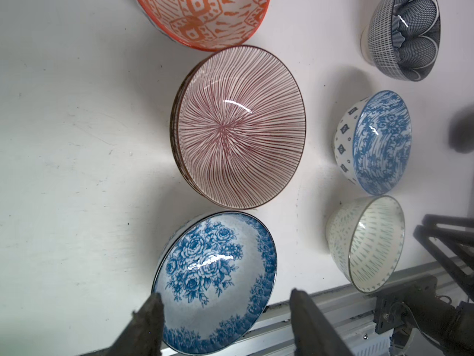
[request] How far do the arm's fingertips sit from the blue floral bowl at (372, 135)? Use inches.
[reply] 13
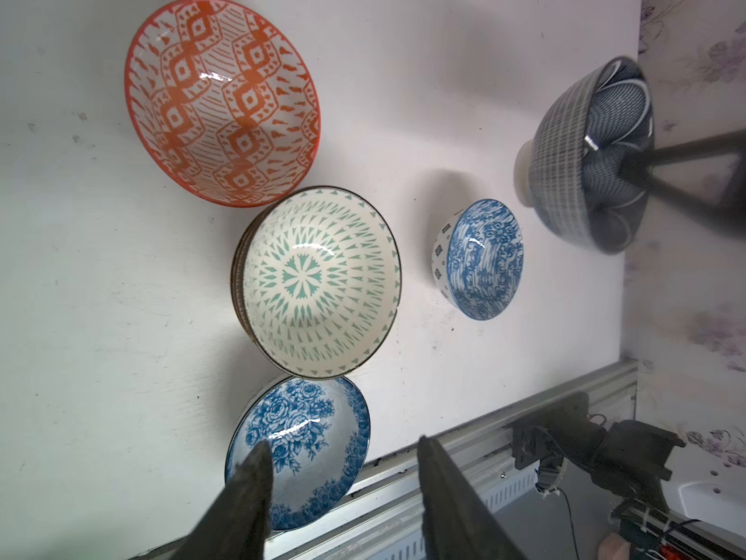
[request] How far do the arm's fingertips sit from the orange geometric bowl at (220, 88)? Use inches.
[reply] 10
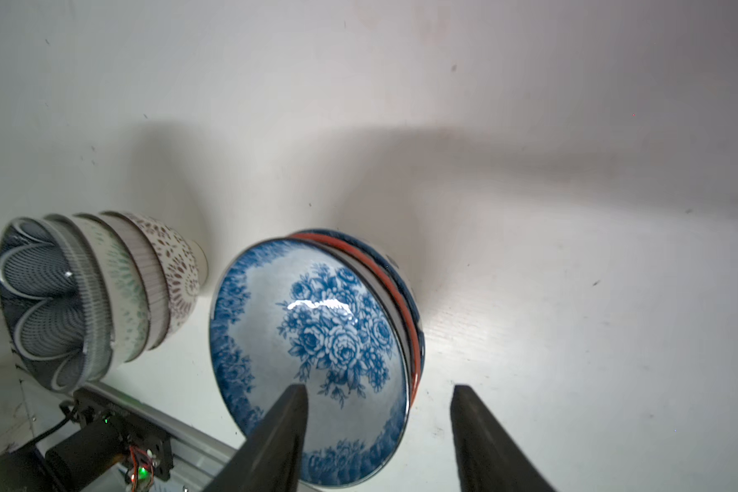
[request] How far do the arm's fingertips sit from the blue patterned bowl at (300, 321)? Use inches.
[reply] 4
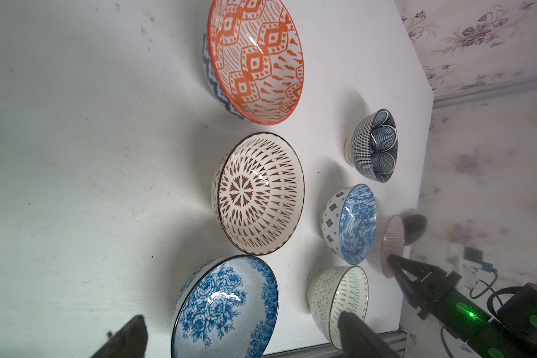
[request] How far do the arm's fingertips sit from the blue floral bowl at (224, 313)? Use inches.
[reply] 7
